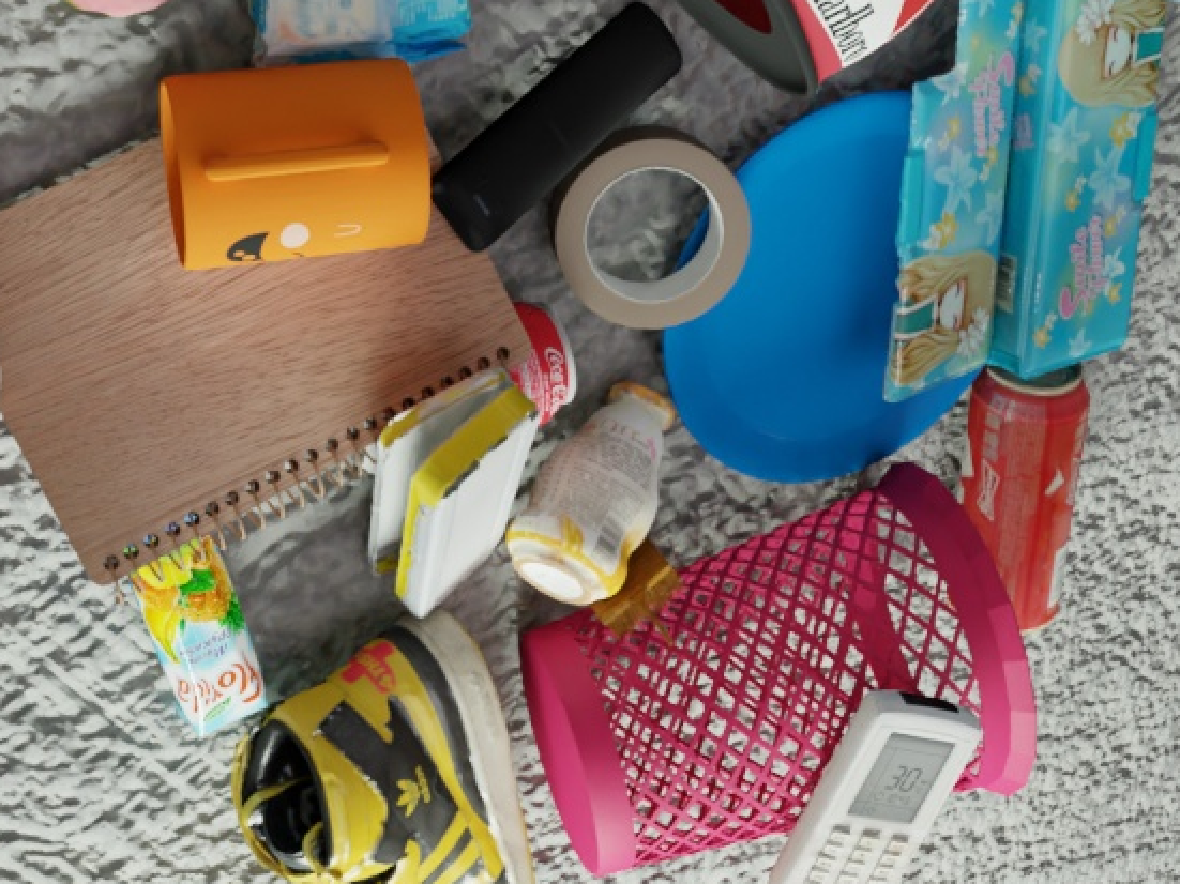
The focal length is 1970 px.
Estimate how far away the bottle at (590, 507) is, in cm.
97.2
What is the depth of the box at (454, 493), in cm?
89.0
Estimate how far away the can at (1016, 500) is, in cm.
113.2
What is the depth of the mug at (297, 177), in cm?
77.7
